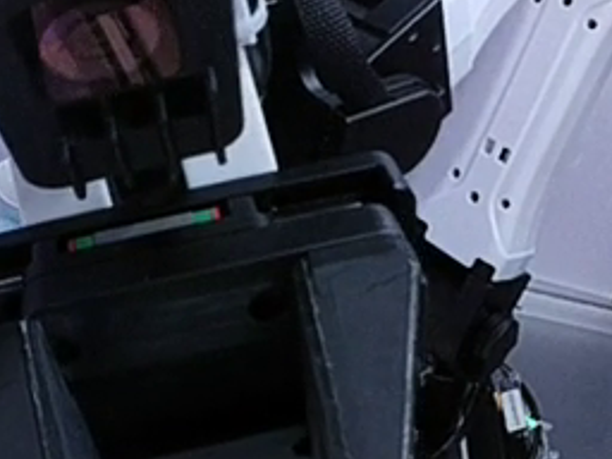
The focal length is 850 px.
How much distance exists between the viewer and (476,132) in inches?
17.37

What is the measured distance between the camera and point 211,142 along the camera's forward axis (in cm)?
12.4

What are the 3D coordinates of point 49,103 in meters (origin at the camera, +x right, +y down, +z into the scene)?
(-0.034, -0.017, 0.107)

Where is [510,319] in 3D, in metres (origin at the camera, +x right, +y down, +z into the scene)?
(0.120, 0.052, 0.486)

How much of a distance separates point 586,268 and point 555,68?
38.8cm

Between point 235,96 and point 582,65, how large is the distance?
335mm

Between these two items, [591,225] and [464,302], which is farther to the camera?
[591,225]

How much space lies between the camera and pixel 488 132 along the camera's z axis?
0.439m

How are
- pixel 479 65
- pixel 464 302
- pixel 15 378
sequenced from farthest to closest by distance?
pixel 464 302 > pixel 479 65 > pixel 15 378

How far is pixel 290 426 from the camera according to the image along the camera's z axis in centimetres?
17.2

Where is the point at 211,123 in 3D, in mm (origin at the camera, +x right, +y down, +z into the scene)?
(-13, -15, 120)

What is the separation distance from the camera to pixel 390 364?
0.131m

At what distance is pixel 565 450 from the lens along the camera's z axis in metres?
0.583

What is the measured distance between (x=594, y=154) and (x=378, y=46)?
1.644 ft

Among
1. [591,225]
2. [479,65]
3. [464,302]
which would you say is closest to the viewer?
[479,65]

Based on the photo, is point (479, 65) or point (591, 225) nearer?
point (479, 65)

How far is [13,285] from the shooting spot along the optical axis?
150mm

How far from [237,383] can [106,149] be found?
62mm

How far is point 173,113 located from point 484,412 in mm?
523

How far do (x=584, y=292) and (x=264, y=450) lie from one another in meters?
0.653

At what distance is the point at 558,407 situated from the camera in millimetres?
624

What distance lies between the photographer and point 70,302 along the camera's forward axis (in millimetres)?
139
